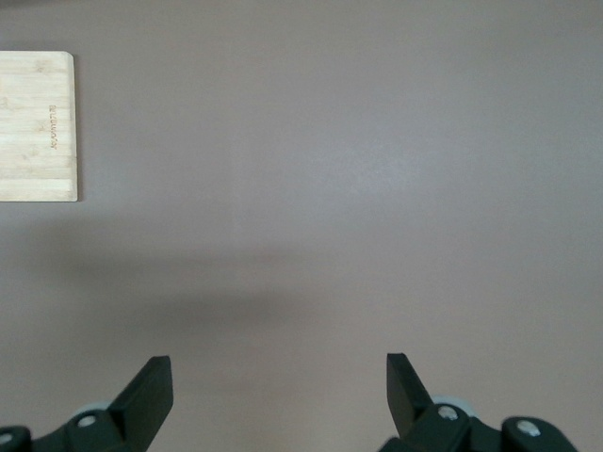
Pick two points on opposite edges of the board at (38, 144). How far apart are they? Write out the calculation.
Physical span ≈ 23.8 cm
Endpoints: (38, 52), (38, 201)
Span in pixels = 201 − 52 = 149 px
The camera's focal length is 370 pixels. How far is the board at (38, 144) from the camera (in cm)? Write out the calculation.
Depth = focal length × physical span ÷ span in pixels = 370 × 23.8 ÷ 149 = 59.1 cm
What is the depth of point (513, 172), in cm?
59.3
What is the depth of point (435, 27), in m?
0.581
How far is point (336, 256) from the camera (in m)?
0.607
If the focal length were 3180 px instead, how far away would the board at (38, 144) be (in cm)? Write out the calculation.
Depth = focal length × physical span ÷ span in pixels = 3180 × 23.8 ÷ 149 = 507.9 cm
